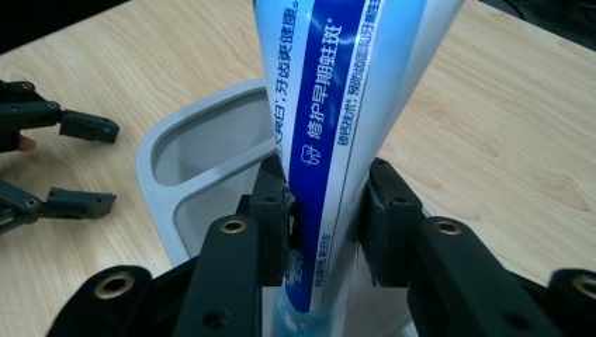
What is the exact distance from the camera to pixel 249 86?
0.440 feet

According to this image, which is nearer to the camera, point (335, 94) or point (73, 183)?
point (335, 94)

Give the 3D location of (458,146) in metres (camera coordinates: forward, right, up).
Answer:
(0.248, 0.131, 0.017)

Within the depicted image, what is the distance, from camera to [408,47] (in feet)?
0.20

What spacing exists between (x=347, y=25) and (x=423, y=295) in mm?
60

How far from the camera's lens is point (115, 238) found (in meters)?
0.22

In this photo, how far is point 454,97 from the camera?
0.28 meters

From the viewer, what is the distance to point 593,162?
234mm

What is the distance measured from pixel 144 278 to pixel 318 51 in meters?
0.06

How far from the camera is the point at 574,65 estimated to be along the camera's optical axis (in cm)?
29.0

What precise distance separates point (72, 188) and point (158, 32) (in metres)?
0.20

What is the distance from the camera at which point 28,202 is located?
0.19m

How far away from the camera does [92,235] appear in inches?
8.75

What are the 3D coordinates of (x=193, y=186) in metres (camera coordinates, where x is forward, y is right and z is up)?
(0.109, -0.037, -0.006)

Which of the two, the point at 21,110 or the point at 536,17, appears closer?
the point at 21,110

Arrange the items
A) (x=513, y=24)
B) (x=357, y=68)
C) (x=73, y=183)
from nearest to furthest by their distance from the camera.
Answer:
(x=357, y=68), (x=73, y=183), (x=513, y=24)

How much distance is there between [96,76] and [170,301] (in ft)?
1.08
